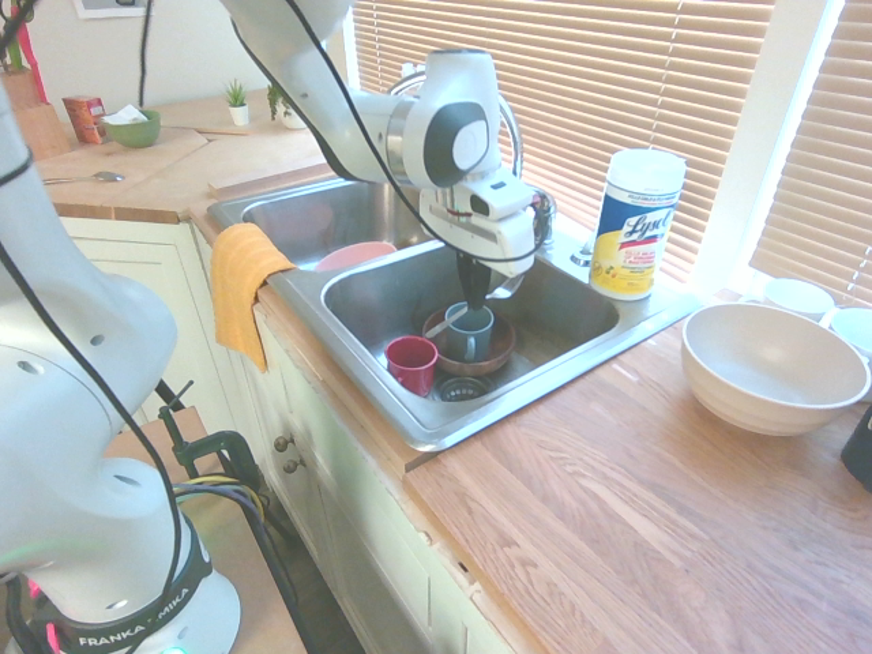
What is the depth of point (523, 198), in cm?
63.9
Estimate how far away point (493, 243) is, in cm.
67.4
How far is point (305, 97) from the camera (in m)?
0.526
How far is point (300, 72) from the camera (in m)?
0.499
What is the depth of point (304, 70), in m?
0.504
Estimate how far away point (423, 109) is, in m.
0.542
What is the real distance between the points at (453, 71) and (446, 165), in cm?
10.6
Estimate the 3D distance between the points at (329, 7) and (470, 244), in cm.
37.7
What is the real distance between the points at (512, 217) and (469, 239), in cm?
8.4
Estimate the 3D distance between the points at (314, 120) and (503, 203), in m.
0.228
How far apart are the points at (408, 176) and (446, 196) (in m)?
0.110
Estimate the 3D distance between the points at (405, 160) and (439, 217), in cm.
20.3
